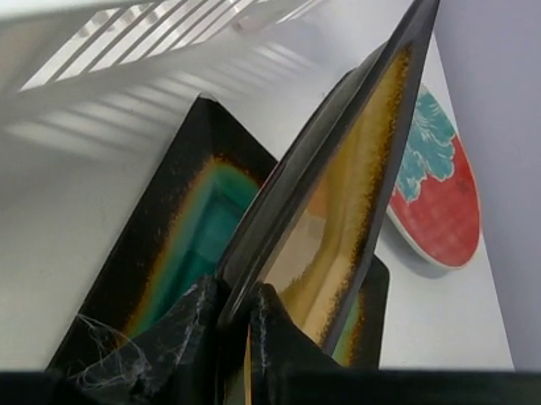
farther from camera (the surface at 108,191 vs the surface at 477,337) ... surface at 477,337
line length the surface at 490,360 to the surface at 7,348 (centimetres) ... 49
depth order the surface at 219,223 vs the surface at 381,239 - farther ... surface at 381,239
